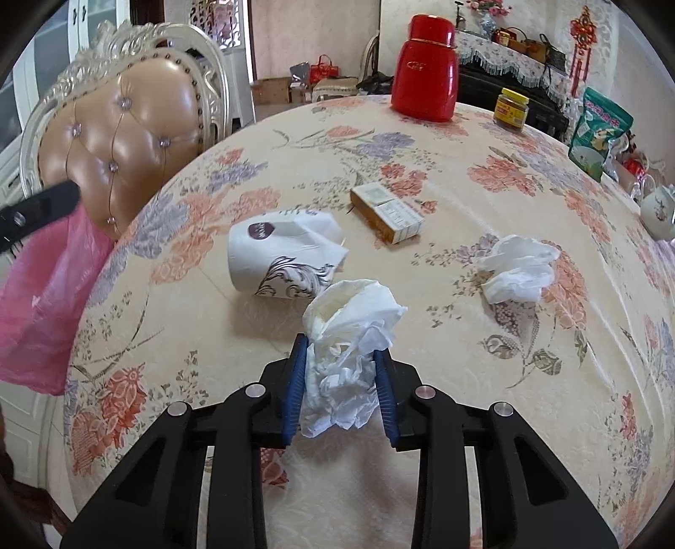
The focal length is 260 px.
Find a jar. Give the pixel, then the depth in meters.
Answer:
[511,108], 0.434 meters

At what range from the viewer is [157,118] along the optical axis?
32.7 cm

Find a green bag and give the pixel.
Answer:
(599, 131)

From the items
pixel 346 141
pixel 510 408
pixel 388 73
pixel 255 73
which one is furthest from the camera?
pixel 255 73

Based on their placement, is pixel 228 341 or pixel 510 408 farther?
pixel 228 341

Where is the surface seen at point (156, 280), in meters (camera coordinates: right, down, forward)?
(-0.151, 0.001, 0.178)

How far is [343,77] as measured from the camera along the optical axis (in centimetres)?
260.0

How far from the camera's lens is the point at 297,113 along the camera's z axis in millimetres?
431

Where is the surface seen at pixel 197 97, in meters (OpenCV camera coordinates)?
(-0.270, -0.347, 0.352)

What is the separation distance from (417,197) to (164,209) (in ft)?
0.916

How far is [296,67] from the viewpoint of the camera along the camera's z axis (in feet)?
9.129

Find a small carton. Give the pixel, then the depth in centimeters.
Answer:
[386, 213], 20.4 centimeters

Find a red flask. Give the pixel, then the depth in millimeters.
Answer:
(424, 70), 353 millimeters

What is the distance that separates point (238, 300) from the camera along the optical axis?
0.169 meters

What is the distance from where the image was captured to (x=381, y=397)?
0.287 feet

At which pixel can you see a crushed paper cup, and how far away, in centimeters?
(283, 258), 13.5 centimeters

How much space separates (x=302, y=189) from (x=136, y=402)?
23.8 centimetres

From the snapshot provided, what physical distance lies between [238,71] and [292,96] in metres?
1.134

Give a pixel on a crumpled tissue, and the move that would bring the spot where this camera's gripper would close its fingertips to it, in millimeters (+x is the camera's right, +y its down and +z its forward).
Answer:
(346, 346), offset (2, -9, -25)

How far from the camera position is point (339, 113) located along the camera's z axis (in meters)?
0.426

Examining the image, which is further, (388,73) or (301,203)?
(388,73)

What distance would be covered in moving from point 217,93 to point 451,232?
477mm

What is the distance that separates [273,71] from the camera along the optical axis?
289.8 centimetres
